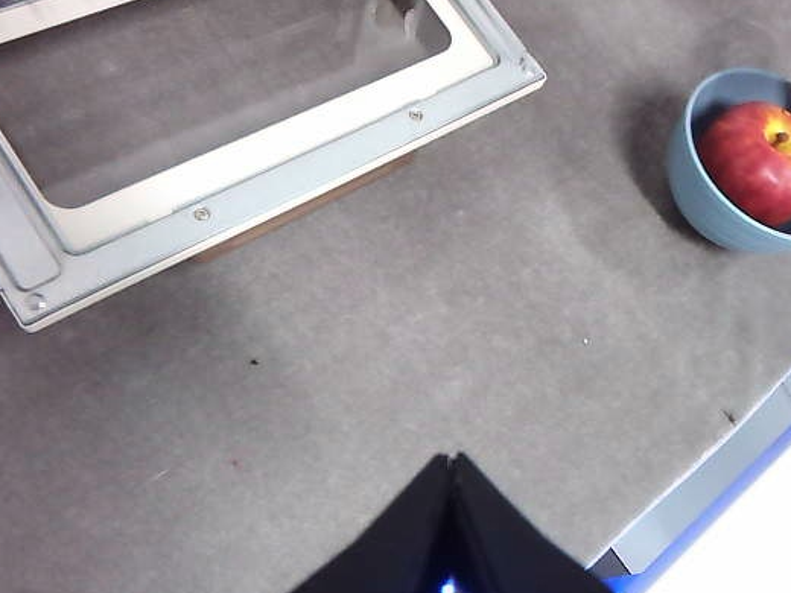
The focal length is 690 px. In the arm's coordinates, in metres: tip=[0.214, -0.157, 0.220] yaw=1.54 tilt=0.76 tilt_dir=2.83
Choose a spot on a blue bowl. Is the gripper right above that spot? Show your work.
Blue bowl: at (706, 207)
Where the gripper would land: (334, 550)
Gap right in the picture ~ 0.199 m
Gap up in the picture ~ 0.191 m
Picture right, in the arm's axes = (cos(yaw), sin(yaw)) = (cos(1.54), sin(1.54)) = (0.031, 1.000)
Picture up, in the arm's axes = (-sin(yaw), cos(yaw)) = (-1.000, 0.031)
Move = gap right * picture right + gap up * picture up = 0.199 * (0.031, 1.000) + 0.191 * (-1.000, 0.031) = (-0.185, 0.205) m
Goal = tip + move = (0.214, -0.157) + (-0.185, 0.205) = (0.029, 0.048) m
Length of the move = sqrt((-0.185)**2 + 0.205**2) = 0.276 m
Lined up (within 0.02 m)? 0.276 >= 0.02, so no
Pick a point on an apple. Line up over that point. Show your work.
Apple: at (761, 154)
Where the gripper would land: (334, 550)
Gap right in the picture ~ 0.226 m
Gap up in the picture ~ 0.220 m
Picture right, in the arm's axes = (cos(yaw), sin(yaw)) = (cos(1.54), sin(1.54)) = (0.031, 1.000)
Picture up, in the arm's axes = (-sin(yaw), cos(yaw)) = (-1.000, 0.031)
Move = gap right * picture right + gap up * picture up = 0.226 * (0.031, 1.000) + 0.220 * (-1.000, 0.031) = (-0.213, 0.233) m
Goal = tip + move = (0.214, -0.157) + (-0.213, 0.233) = (0.001, 0.076) m
Length of the move = sqrt((-0.213)**2 + 0.233**2) = 0.316 m
Already lined up (within 0.02 m)? 0.316 >= 0.02, so no
